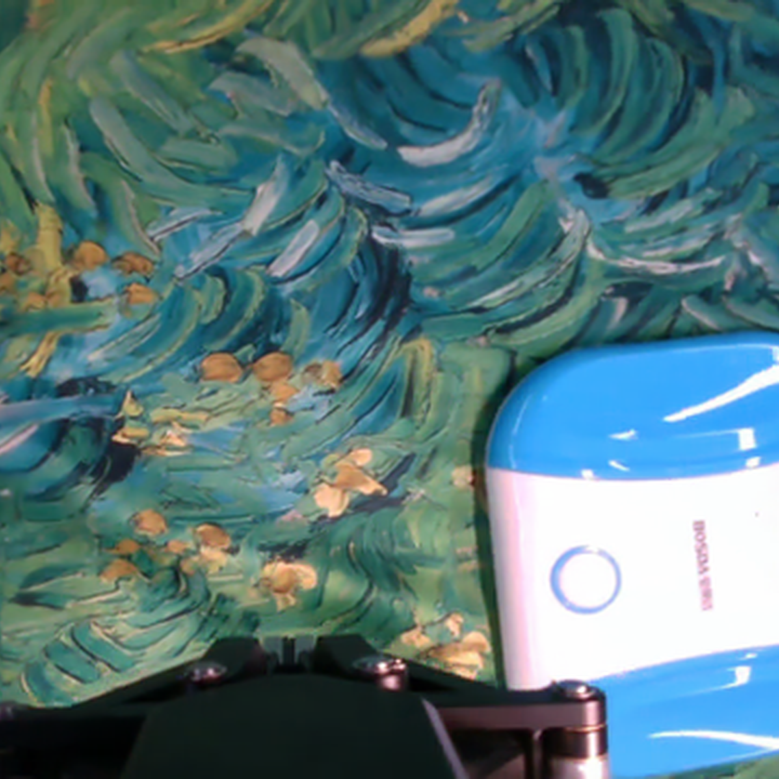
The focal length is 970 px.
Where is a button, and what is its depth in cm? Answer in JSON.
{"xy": [583, 572], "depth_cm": 38.0}
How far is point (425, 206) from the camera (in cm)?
39.8
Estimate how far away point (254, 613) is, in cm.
39.2
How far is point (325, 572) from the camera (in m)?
0.393
